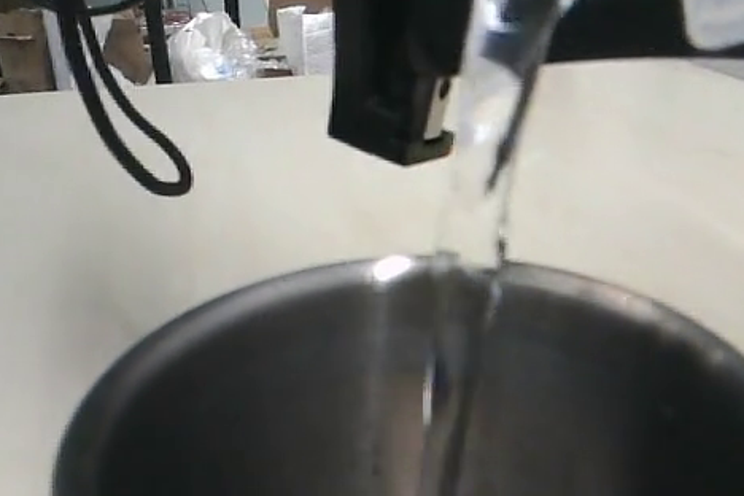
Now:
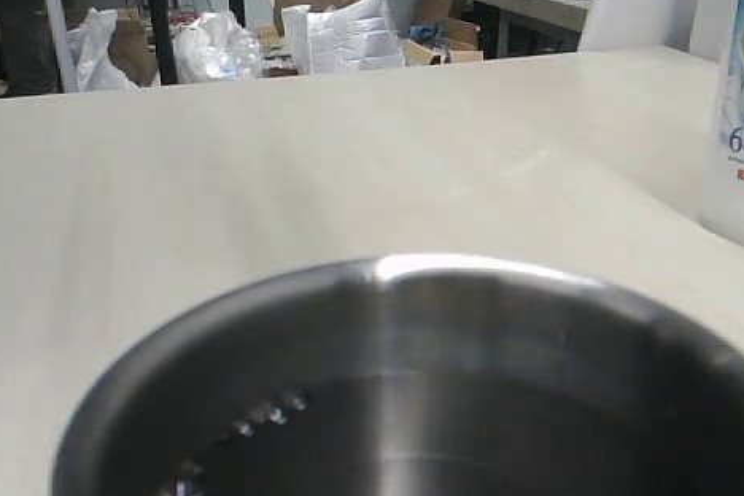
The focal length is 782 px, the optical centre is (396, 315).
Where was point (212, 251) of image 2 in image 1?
[207, 248]
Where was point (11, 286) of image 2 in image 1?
[9, 280]
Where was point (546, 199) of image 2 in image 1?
[536, 200]
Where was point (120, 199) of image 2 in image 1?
[116, 196]
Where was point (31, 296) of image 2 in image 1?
[28, 290]
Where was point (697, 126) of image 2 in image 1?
[685, 131]
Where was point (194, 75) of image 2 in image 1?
[189, 76]
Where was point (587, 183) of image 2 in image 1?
[577, 185]
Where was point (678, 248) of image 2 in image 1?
[664, 250]
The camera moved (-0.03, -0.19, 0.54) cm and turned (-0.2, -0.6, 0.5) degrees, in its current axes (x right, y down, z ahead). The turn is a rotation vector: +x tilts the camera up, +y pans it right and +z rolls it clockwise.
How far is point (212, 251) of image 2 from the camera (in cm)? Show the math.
Same point in image 1: (207, 248)
Lens distortion: small
Corrected for the turn = (207, 248) rotated by (0.2, 0.6, -0.5) degrees = (215, 247)
Disparity in y = 247 - 251 = -4 px, too small to triangulate
Depth by eye ≈ 30.4 cm
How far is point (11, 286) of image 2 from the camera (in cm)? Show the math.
Same point in image 1: (9, 280)
Lens distortion: small
Corrected for the turn = (9, 280) rotated by (0.2, 0.6, -0.5) degrees = (19, 281)
Disparity in x = 19 - 11 = 8 px, too small to triangulate
Depth by eye ≈ 27.9 cm
